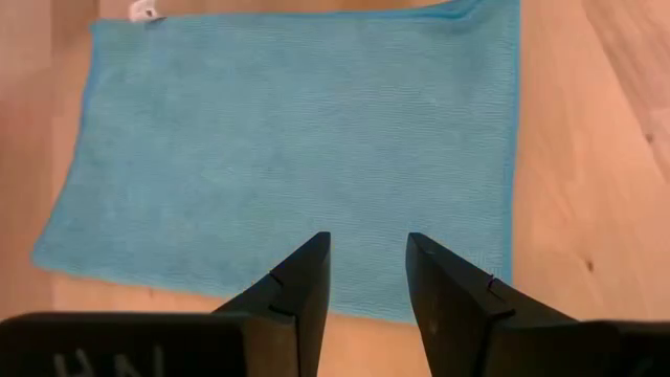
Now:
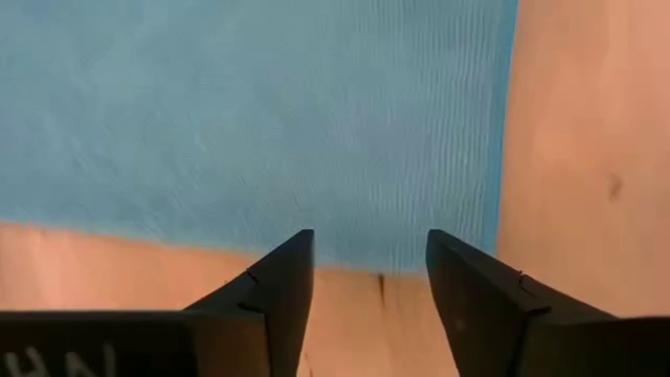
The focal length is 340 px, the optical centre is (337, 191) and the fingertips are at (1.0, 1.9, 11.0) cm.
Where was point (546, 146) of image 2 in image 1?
[540, 233]
